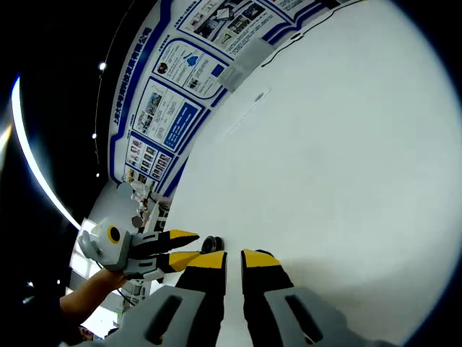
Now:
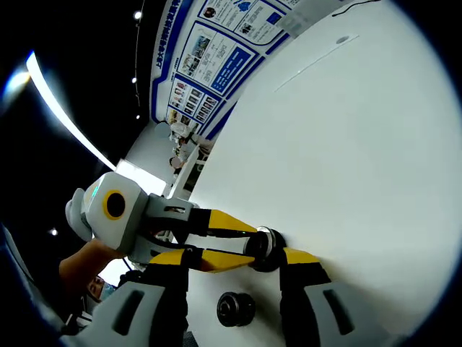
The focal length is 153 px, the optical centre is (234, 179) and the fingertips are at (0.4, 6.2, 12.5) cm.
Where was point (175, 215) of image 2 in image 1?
[150, 239]
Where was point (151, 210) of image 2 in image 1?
[135, 241]
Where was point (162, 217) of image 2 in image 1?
[142, 243]
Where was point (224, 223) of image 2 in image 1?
[179, 234]
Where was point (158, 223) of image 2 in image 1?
[140, 248]
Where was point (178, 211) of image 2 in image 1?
[151, 237]
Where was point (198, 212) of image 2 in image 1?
[163, 234]
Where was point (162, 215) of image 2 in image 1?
[142, 242]
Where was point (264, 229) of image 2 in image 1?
[210, 237]
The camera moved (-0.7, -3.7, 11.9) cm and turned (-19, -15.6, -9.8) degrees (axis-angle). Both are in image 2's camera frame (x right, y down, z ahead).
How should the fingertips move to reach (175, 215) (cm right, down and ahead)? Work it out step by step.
Match in image 1: (150, 239)
Lens distortion: too large to triangulate
Depth: about 14.8 cm
Right of the camera: about -6.1 cm
Down from the camera: about 3.7 cm
Offset = (right, down, depth) - fingertips = (-6.1, 3.7, 14.8) - (0.4, 6.2, 12.5) = (-6.5, -2.5, 2.3) cm
Between the fingers? no
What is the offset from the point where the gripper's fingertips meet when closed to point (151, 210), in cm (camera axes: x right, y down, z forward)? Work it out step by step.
Match in image 1: (135, 241)
Lens distortion: too large to triangulate
Depth: about 14.8 cm
Right of the camera: about -9.0 cm
Down from the camera: about 3.4 cm
Offset = (right, down, depth) - fingertips = (-9.0, 3.4, 14.8) - (0.4, 6.2, 12.5) = (-9.4, -2.8, 2.3) cm
Between the fingers? no
